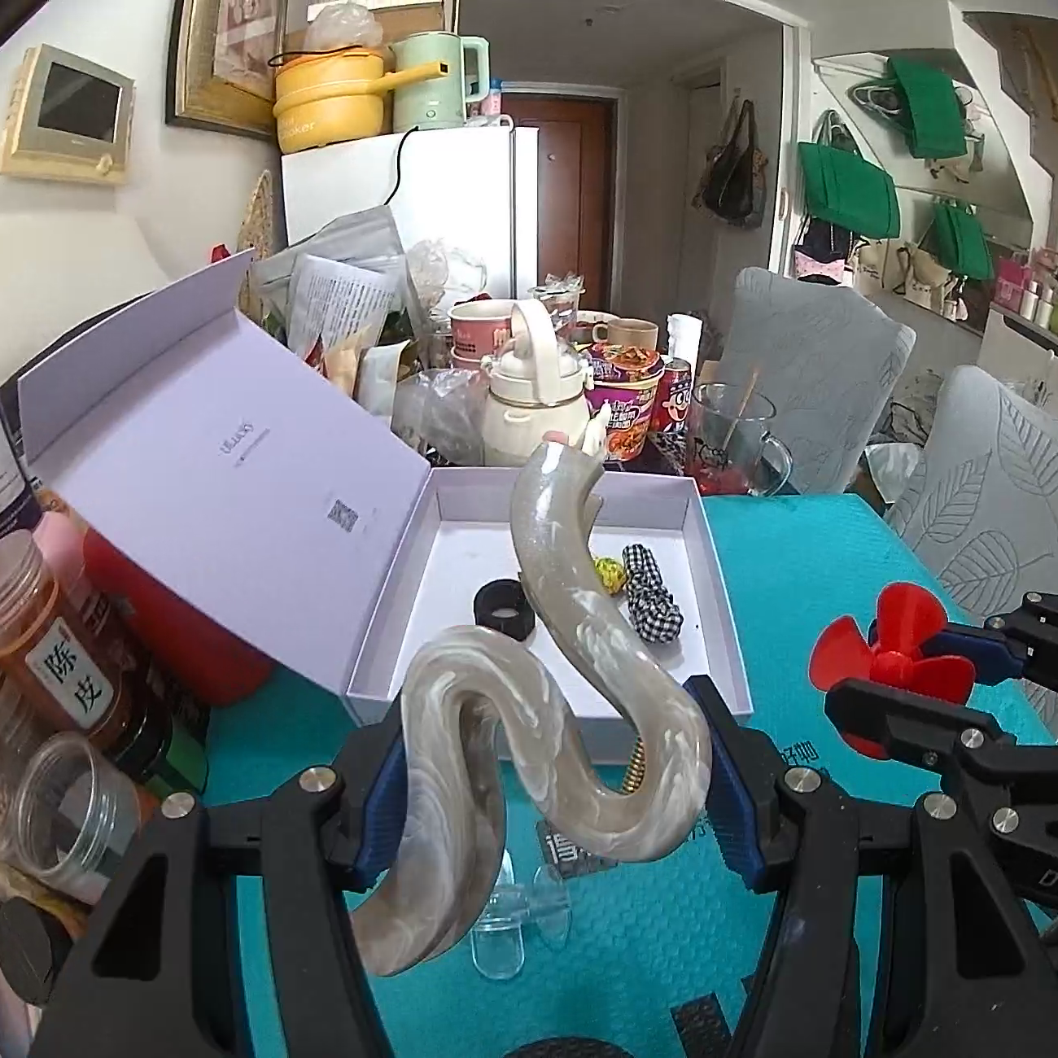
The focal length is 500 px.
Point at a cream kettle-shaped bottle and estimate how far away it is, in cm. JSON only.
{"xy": [536, 380], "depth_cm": 37.6}
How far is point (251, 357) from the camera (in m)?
0.299
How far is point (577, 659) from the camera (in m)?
0.094
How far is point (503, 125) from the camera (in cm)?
77.8
